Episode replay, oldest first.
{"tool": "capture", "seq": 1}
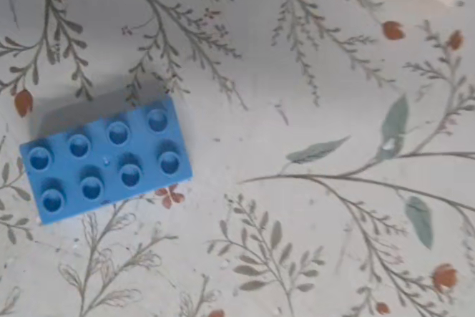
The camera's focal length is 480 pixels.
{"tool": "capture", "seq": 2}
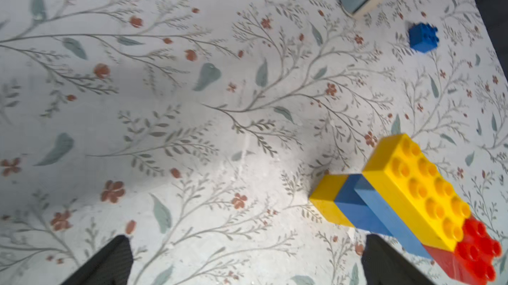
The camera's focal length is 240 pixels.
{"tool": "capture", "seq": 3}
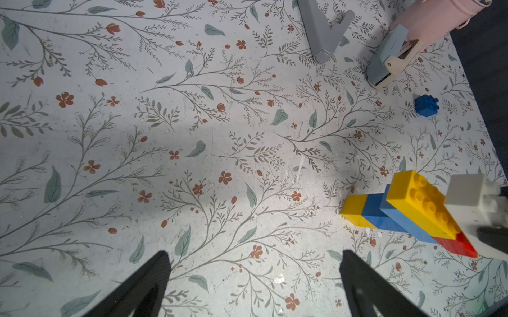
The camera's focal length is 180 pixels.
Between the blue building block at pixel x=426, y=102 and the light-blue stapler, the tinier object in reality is the blue building block.
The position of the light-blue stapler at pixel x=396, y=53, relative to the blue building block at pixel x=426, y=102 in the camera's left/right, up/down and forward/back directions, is 8.1cm to the left, 8.0cm up and 2.4cm back.
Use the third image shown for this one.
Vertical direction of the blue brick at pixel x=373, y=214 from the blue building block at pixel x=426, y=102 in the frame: down
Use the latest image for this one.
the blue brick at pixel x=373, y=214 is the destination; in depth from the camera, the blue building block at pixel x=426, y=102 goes closer
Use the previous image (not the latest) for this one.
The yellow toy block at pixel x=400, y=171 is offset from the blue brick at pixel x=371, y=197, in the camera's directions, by 0.5cm to the right, 2.2cm up and 2.3cm back.
